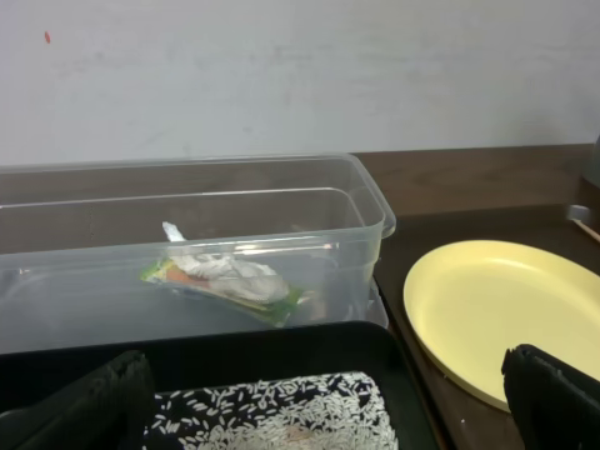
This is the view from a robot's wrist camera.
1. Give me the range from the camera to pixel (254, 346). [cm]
26.5 cm or so.
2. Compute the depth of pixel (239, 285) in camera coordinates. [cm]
It's about 26.3 cm away.
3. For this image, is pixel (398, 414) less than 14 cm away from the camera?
no
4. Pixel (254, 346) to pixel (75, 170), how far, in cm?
Roughly 20.6 cm.
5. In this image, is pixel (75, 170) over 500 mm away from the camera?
no
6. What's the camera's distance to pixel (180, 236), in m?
0.370 m.
